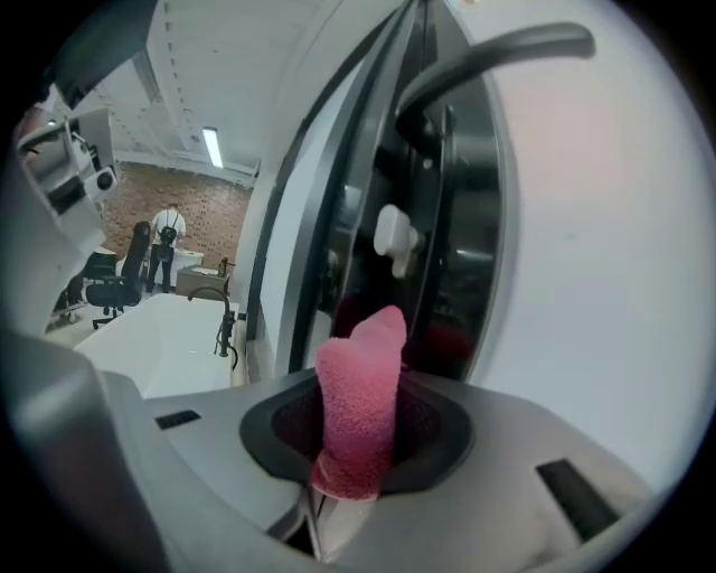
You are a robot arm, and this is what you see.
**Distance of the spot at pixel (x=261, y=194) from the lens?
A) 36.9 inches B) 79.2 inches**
B

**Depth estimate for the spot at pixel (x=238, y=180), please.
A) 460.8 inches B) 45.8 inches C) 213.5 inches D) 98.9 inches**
D

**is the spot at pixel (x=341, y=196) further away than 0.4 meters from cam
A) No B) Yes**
A

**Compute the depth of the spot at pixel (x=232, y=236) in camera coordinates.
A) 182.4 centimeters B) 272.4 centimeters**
B

